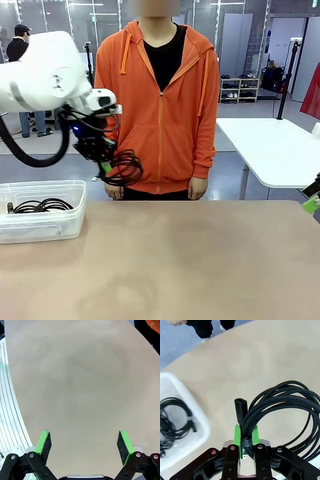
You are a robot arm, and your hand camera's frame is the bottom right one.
### Report the depth value at the point at 283,362. Report lengths in centimetres.
38.8 centimeters

### Identify the one closer to the camera: the point at 195,397 or the point at 166,362.
the point at 195,397

### Based on this photo, what's the distance between the point at 193,385 and the point at 195,397, in centimetres?
4.1 centimeters

### Find the distance between the point at 319,381 and the camera. Report lengths in centimetres.
40.8 centimeters

### Find the distance between the point at 195,363 and the point at 319,381. Report lengths in centimetres.
46.4 centimeters

### Tell me the distance between the camera and the point at 249,332. Report lengths in centimetres.
36.6 centimeters

### Distance from camera to the point at 193,385: does it exceed 20 centimeters?
yep

### For this image, determine the depth of the point at 195,363. Report lengths in centimetres.
36.6 centimeters

